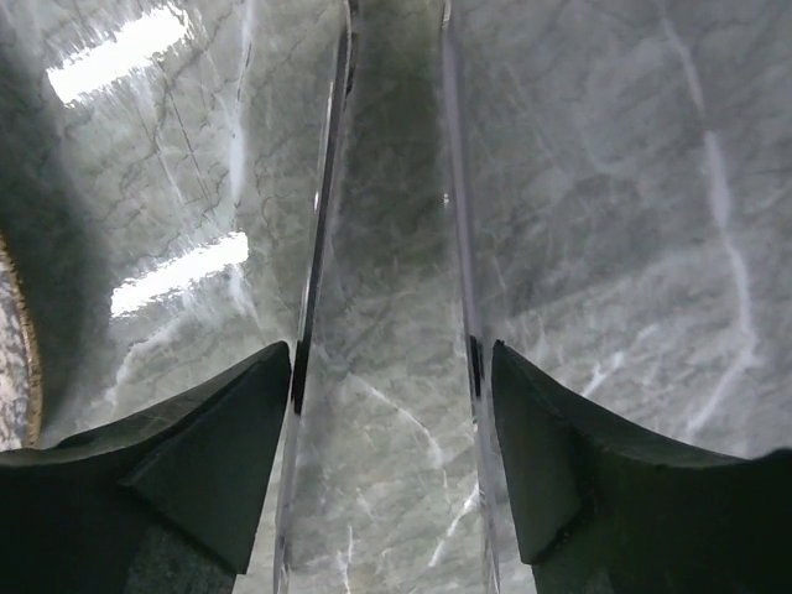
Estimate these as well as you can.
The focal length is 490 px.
If you want to line up with the speckled plate @ (20, 374), is it a left or a right move?

left

